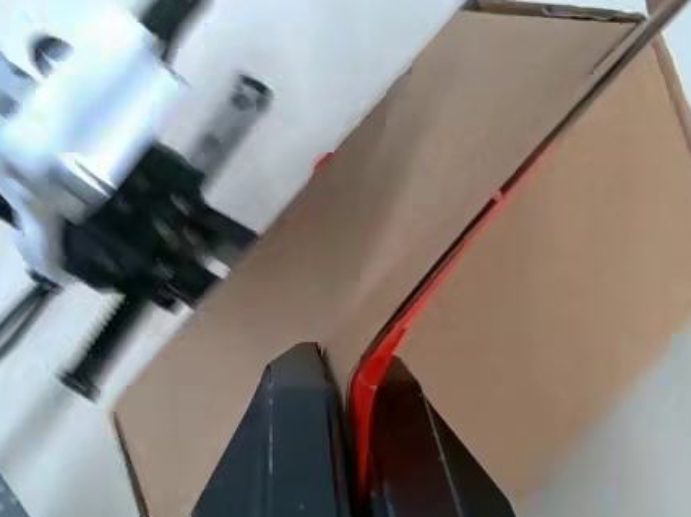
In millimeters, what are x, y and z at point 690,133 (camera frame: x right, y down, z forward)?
(69, -25, 135)

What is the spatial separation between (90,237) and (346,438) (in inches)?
6.21

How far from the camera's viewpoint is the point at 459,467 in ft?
0.217

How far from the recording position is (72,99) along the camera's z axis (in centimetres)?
14.9

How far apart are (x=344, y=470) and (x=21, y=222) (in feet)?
0.589

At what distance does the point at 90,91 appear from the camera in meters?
0.151

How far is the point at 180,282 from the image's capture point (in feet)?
0.699

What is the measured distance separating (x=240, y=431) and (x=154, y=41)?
0.400 ft

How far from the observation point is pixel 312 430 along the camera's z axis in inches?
2.61

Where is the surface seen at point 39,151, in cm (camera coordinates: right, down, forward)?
(-7.1, -2.5, 14.6)

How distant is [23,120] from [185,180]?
71 mm

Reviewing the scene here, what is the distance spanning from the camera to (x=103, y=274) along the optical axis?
209 mm

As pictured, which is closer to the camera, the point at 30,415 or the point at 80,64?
the point at 80,64

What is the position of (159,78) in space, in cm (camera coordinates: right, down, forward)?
(-4.6, -4.5, 16.1)

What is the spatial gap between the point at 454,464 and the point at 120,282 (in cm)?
17.0

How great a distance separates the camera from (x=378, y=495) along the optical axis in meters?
0.062

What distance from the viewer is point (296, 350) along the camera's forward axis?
83 mm

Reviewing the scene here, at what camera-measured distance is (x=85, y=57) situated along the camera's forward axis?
15.1cm

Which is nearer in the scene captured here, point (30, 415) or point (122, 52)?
point (122, 52)

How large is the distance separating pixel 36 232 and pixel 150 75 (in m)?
0.075
